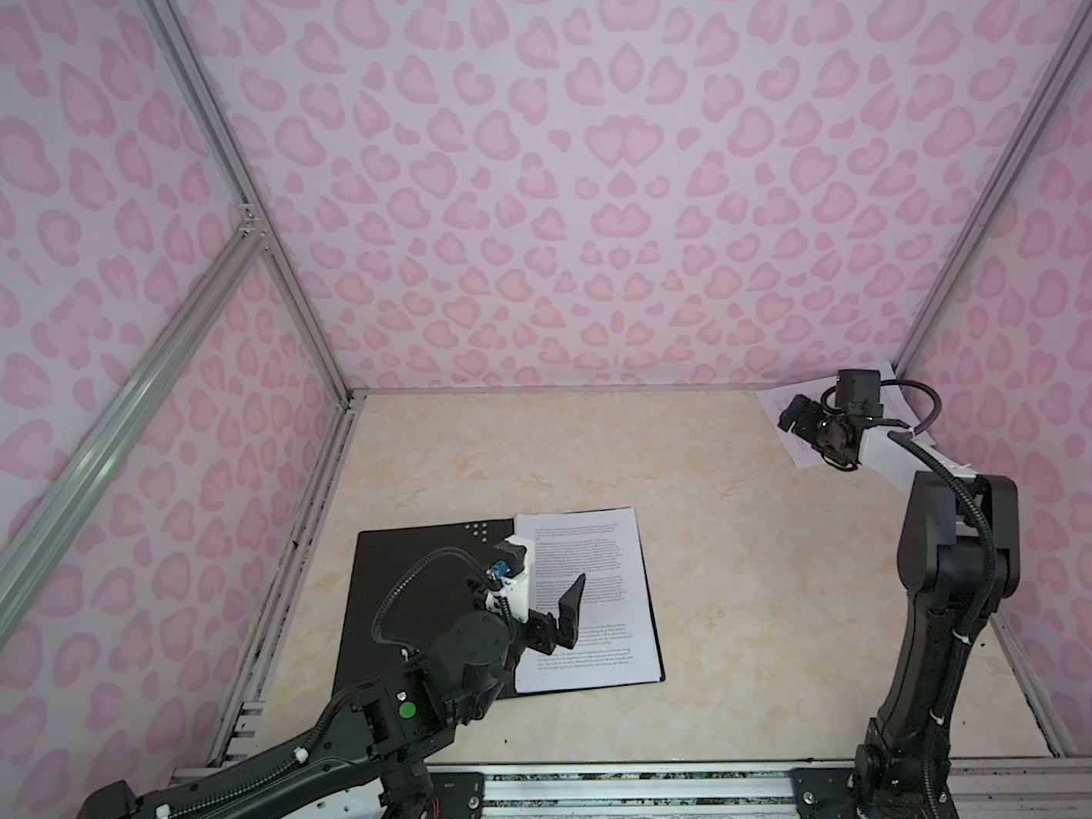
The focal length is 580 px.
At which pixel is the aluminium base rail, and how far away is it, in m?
(989, 797), 0.762 m
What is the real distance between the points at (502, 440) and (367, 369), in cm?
34.3
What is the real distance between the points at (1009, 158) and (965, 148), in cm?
6.6
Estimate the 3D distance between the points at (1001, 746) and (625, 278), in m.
0.919
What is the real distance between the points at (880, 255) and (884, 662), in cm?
69.3
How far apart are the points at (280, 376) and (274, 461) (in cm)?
15.7
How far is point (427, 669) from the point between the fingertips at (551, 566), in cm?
21.1
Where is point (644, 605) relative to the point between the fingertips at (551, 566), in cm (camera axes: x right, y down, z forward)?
13.8, 10.1, 17.4
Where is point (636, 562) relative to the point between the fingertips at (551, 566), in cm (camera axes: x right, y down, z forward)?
12.9, 4.2, 21.9
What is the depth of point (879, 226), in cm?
99.1
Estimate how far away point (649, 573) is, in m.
0.962
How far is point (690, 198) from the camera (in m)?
0.954
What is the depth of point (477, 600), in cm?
67.6
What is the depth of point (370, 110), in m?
0.851
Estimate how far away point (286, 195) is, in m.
0.939
